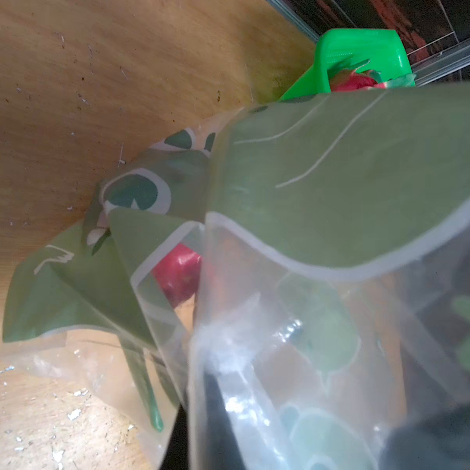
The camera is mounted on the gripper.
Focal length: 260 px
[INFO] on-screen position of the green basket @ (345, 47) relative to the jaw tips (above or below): above
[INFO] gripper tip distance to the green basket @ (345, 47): 42.1 cm
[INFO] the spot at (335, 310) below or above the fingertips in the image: above
